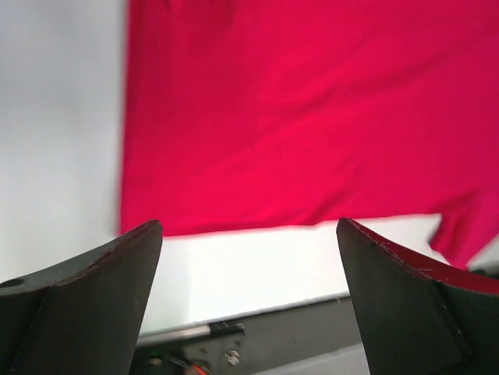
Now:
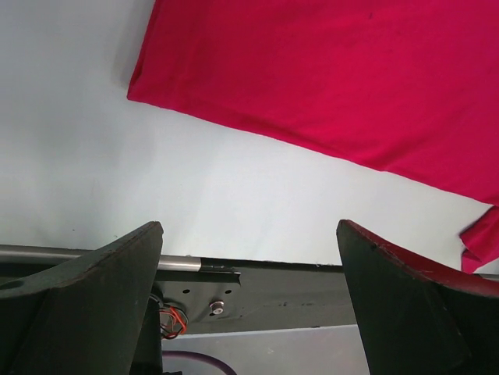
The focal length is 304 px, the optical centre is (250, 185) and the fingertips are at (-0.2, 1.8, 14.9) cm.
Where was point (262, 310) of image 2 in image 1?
[276, 351]
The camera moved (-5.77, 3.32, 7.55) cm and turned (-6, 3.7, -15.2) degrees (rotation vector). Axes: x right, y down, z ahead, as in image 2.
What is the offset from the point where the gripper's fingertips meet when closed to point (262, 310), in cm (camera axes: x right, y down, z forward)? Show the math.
In image 1: (276, 351)
Lens distortion: small
With the camera's turn undone = (276, 351) rotated by (6, -3.7, 15.2) degrees = (218, 311)
Parallax in x = 218 - 262 = -44 px
Pixels from centre = 218 - 250 = -32 px
Depth = (focal length × move right - pixels from centre × move ahead) / parallax = (304 × (-5.77) - (-32) × 7.55) / (-44) = (-1754.08 - (-241.6)) / (-44) = -1512.48 / (-44) = 34.4 cm
Right of the camera ≈ 1.4 cm
Down from the camera ≈ 14.3 cm
From the fingertips = (right, down, depth) - fingertips = (1.4, 14.3, 34.4) - (-0.2, 1.8, 14.9) = (1.6, 12.5, 19.5) cm
Between the fingers? no
